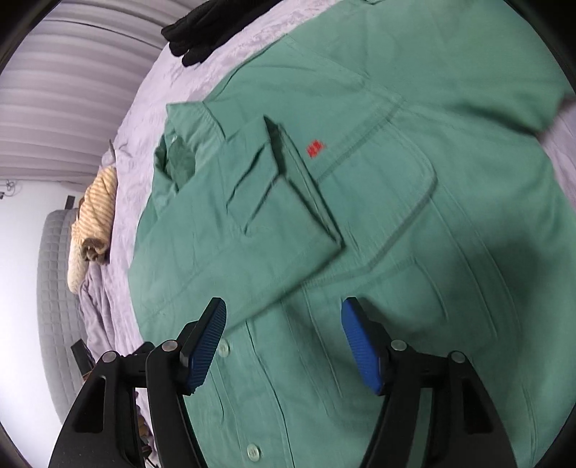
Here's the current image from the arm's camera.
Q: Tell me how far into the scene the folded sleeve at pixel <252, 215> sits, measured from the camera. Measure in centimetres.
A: 16.1
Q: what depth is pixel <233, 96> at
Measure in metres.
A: 0.184
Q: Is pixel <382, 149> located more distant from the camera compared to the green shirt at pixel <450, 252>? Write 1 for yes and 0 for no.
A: 1
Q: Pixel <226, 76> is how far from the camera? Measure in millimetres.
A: 196
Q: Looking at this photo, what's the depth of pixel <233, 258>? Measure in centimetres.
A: 17.5
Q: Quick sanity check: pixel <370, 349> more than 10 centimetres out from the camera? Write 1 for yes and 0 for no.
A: 0
